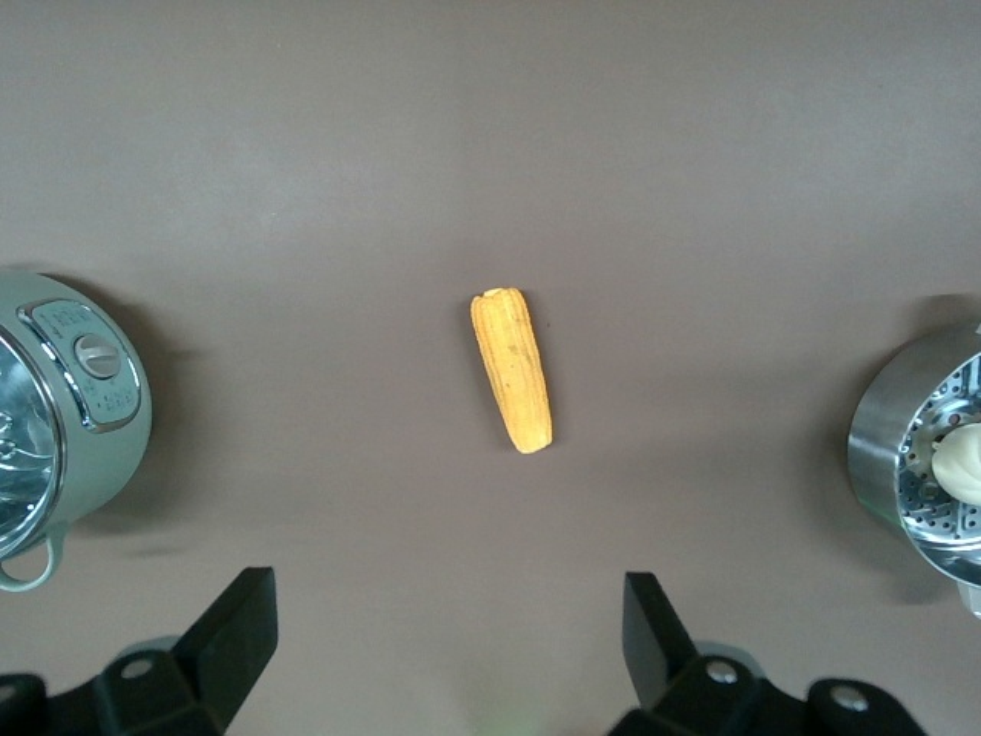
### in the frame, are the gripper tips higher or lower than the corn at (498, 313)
lower

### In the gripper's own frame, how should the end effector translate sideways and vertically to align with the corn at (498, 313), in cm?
1.8 centimeters to the right, 6.7 centimeters up

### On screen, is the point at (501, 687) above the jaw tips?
no

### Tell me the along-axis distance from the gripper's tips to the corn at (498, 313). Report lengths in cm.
~37.1 centimeters

